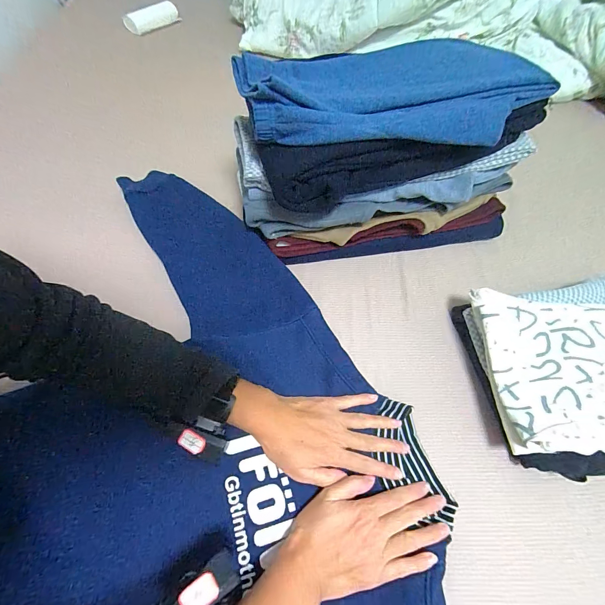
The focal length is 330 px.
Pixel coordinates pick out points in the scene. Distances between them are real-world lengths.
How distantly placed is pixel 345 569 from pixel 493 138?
1.607 feet

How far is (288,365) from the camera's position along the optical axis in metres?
0.44

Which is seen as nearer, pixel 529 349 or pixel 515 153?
pixel 529 349

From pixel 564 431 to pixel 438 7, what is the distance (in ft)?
2.60

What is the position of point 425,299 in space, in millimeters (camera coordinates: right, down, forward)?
(190, -5, 506)

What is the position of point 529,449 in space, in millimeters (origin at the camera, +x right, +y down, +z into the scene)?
(241, 156, 347)

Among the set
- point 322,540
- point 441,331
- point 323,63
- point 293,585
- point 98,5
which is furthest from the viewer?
point 98,5

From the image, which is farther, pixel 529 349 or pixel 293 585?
pixel 529 349

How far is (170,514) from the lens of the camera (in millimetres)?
354

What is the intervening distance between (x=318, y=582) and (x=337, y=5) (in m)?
0.99

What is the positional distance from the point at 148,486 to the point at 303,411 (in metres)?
0.19

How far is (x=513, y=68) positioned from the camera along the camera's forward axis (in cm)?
39.5

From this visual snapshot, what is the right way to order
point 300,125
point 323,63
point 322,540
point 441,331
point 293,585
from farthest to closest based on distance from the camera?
point 441,331 > point 323,63 > point 300,125 > point 322,540 > point 293,585

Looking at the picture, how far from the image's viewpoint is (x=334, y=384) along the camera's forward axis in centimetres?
42.9

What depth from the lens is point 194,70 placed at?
98.4cm

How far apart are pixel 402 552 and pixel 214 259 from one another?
0.44 meters

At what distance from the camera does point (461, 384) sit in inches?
17.25

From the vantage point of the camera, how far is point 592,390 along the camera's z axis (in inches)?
13.86

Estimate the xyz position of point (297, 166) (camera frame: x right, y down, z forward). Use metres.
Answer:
(-0.006, -0.165, 0.396)

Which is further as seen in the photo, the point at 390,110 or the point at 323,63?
the point at 323,63

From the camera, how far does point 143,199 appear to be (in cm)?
54.4

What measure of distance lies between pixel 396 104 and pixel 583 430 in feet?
1.33

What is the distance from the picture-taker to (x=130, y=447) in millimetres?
393
